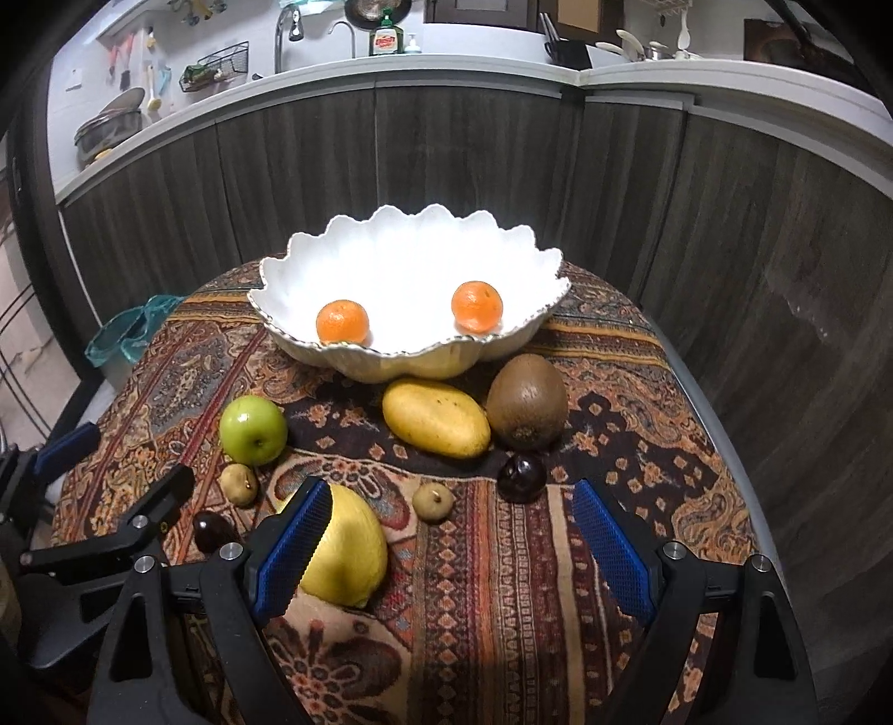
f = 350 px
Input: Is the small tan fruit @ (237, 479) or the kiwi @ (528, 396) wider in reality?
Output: the kiwi
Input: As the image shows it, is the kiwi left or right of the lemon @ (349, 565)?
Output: right
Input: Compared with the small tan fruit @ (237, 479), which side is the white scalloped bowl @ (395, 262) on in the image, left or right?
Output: right
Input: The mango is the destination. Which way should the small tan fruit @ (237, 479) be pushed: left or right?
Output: right
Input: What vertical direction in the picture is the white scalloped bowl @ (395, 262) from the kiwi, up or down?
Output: up
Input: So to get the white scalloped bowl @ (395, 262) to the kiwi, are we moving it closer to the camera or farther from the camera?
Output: closer
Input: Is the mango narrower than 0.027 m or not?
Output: no
